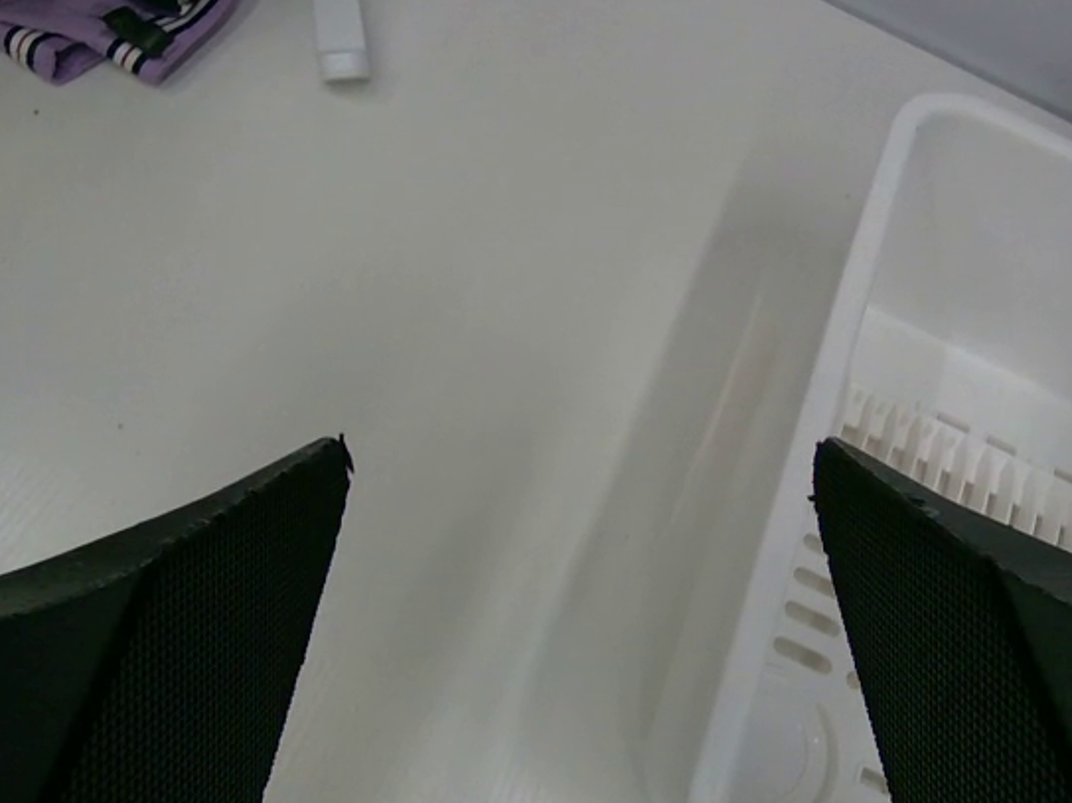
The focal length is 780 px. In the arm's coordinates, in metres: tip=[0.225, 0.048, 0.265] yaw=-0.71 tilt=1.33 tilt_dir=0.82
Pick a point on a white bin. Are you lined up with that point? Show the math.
White bin: at (1021, 352)
Going straight down, the gripper lands at: (477, 616)
Gap right in the image ≈ 0.305 m
Gap up in the image ≈ 0.151 m
Image right, in the arm's axes = (cos(yaw), sin(yaw)) = (cos(-0.71), sin(-0.71)) = (0.758, -0.652)
Image up, in the arm's axes = (-sin(yaw), cos(yaw)) = (0.652, 0.758)
Move = gap right × image right + gap up × image up = 0.305 × (0.758, -0.652) + 0.151 × (0.652, 0.758) = (0.330, -0.084) m
Target = tip + move = (0.225, 0.048) + (0.330, -0.084) = (0.555, -0.036) m
Distance to move = √(0.330² + (-0.084)²) = 0.341 m
Lined up (within 0.02 m)? 0.341 ≥ 0.02, so no
